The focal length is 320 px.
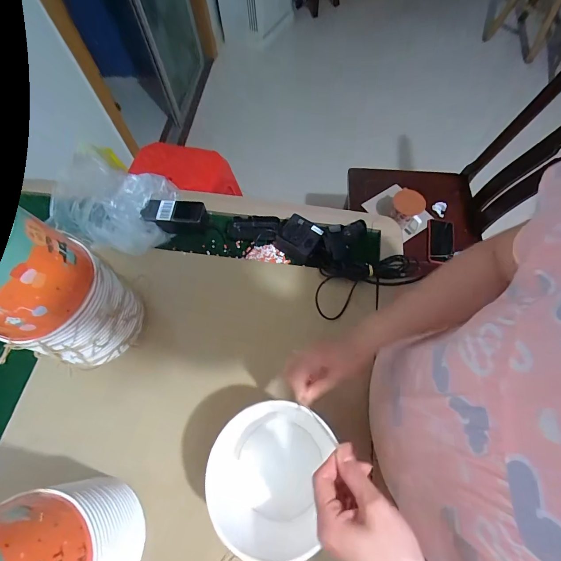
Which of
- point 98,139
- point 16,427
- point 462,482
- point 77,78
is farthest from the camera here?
point 98,139

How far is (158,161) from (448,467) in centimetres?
110.4

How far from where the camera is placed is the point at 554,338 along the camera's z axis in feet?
0.712

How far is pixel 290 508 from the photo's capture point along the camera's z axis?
47.7cm

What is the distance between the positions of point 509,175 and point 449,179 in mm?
269

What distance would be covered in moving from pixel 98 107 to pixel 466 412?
1.497 m

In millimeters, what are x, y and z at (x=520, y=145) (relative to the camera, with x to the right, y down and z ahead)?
(771, -434, 1032)

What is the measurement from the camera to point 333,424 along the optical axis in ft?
1.654

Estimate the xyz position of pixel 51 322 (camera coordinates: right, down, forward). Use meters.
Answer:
(-0.303, 0.055, 0.424)

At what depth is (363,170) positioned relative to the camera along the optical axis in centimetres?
118.3

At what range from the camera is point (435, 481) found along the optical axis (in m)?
0.303

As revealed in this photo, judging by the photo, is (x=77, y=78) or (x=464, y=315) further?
(x=77, y=78)

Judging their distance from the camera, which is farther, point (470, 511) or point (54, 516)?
point (54, 516)

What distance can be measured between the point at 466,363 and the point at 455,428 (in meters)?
0.062

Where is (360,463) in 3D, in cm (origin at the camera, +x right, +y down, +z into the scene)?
(7.4, 16.9, 29.7)

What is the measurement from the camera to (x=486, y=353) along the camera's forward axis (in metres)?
0.261

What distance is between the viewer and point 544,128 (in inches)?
38.56

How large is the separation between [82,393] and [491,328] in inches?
24.50

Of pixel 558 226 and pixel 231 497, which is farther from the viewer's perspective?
pixel 231 497

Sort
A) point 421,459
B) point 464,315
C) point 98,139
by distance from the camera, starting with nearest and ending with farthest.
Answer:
1. point 421,459
2. point 464,315
3. point 98,139

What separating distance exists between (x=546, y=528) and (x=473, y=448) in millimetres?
69

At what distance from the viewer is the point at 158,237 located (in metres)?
0.692

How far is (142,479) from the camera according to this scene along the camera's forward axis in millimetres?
573
